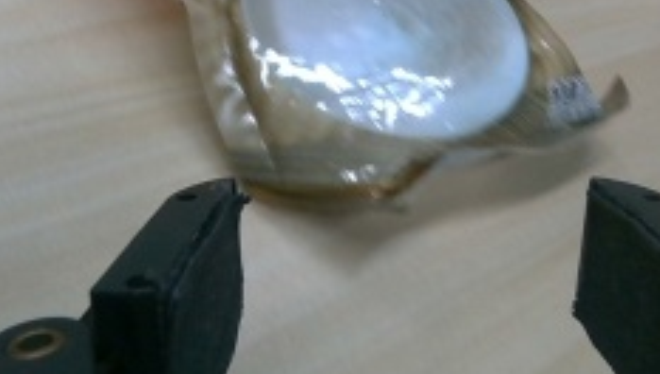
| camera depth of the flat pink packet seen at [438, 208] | not found |
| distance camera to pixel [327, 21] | 18.2 centimetres |
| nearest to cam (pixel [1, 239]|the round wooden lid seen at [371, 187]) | not visible |
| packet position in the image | [372, 38] |
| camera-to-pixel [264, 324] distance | 14.4 centimetres |
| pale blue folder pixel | pale blue folder not visible |
